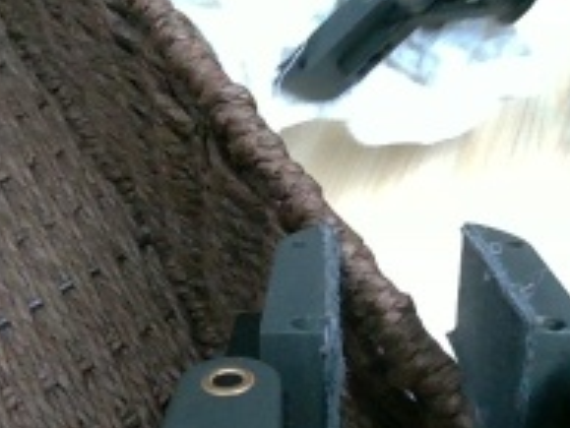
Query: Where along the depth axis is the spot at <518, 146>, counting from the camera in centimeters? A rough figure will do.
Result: 29
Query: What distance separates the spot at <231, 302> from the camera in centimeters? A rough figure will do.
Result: 19
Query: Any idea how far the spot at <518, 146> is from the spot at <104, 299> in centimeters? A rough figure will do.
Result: 19
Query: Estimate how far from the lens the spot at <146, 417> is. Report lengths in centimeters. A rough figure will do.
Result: 20
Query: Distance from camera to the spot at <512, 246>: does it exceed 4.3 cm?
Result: Yes.
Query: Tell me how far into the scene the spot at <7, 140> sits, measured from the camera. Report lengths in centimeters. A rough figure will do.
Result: 24
